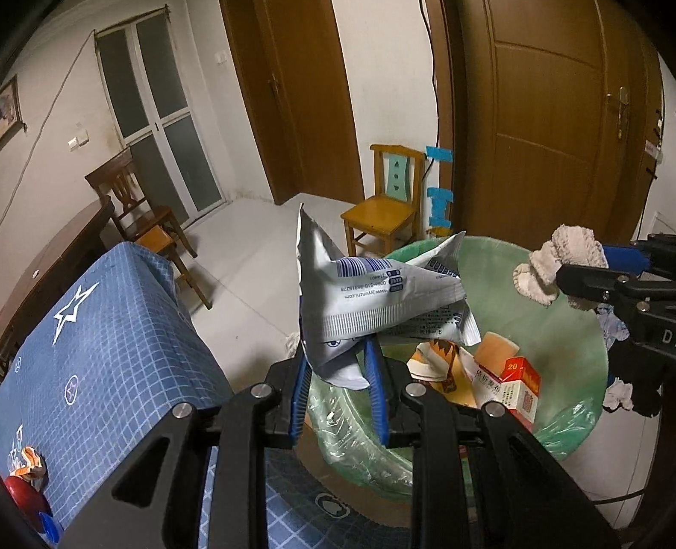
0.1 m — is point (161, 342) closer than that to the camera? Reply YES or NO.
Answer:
NO
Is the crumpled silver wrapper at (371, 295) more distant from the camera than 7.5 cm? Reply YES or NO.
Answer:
YES
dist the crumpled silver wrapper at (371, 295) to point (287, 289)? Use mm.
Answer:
1355 mm
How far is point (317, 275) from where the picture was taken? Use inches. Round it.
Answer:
4 in
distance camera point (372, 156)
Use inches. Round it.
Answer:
52 in
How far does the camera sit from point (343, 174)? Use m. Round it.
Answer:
1.81 m
